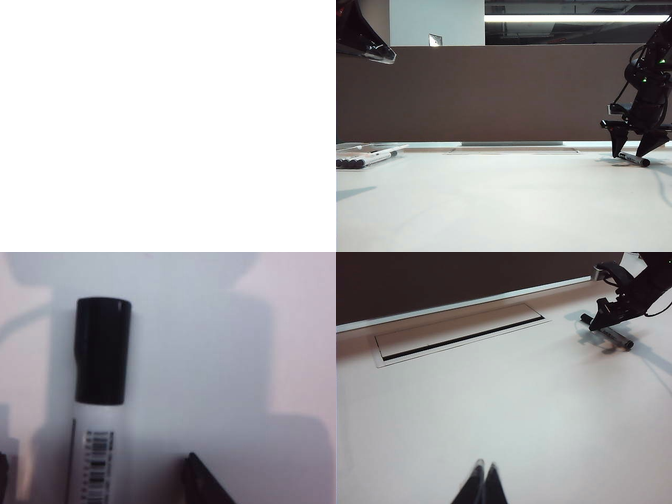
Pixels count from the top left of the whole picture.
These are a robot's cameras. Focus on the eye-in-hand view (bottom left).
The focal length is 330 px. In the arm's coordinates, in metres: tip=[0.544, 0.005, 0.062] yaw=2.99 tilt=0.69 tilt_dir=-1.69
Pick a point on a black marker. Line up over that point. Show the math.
Black marker: pixel (100, 403)
Spot straight below the gripper: (96, 465)
Error right in the image ≈ 0.000 m
Error up in the image ≈ 0.017 m
Image right, in the arm's axes = (cos(yaw), sin(yaw)) = (cos(2.99), sin(2.99)) = (-0.989, 0.151)
Image up, in the arm's axes = (-sin(yaw), cos(yaw)) = (-0.151, -0.989)
Move = error right * image right + error up * image up = 0.000 * (-0.989, 0.151) + 0.017 * (-0.151, -0.989) = (-0.003, -0.017) m
New position = tip + move = (0.544, 0.005) + (-0.003, -0.017) = (0.541, -0.012) m
Length of the move = sqrt((-0.003)^2 + (-0.017)^2) = 0.017 m
Lined up before the move (within 0.02 m)? 0.017 < 0.02, so yes
